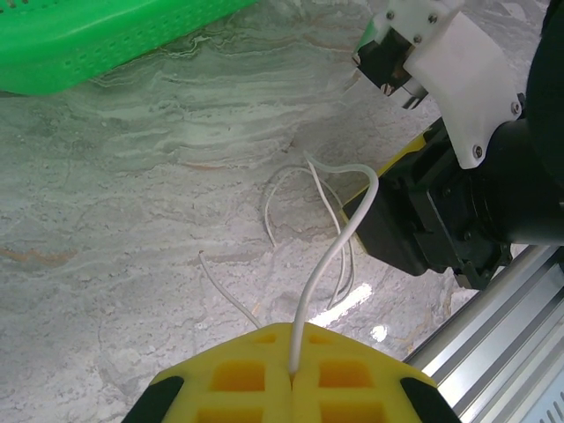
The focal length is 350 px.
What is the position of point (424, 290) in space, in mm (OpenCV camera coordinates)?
(103, 58, 257)

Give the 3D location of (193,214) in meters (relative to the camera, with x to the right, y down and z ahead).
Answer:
(-0.055, 0.002, 0.205)

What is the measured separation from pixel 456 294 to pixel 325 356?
235 mm

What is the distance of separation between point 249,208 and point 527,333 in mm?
261

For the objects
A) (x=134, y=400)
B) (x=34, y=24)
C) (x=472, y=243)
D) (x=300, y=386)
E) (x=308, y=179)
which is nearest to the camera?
(x=300, y=386)

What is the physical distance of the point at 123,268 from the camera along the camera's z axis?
0.612 feet

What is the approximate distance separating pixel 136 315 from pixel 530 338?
31.1 cm

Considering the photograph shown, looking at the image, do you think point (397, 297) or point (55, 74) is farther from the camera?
point (397, 297)

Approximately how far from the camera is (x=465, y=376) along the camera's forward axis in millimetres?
258

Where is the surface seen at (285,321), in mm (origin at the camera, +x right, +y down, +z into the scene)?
(0, 68, 215)

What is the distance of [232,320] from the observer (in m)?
0.20

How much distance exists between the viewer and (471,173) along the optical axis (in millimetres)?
153

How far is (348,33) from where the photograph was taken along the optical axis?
270 mm

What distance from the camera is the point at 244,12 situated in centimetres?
23.9

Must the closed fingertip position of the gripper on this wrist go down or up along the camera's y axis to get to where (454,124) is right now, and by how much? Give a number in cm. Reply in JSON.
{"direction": "up", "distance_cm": 7.1}

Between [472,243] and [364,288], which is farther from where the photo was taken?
[364,288]

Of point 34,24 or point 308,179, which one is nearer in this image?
point 34,24

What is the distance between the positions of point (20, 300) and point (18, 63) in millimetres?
120

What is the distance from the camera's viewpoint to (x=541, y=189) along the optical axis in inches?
5.15

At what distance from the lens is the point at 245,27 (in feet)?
0.78

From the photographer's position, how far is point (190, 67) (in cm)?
21.9

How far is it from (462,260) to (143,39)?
189 millimetres

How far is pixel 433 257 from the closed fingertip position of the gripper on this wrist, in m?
0.10

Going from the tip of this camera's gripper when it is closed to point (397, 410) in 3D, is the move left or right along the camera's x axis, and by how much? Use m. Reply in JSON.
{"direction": "right", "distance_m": 0.016}

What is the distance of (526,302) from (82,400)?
13.15 inches

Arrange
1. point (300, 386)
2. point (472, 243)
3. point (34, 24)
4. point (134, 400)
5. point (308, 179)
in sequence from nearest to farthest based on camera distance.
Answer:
point (300, 386) → point (34, 24) → point (472, 243) → point (134, 400) → point (308, 179)

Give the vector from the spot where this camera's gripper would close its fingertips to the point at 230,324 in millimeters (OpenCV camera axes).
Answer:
(-34, 31, 109)
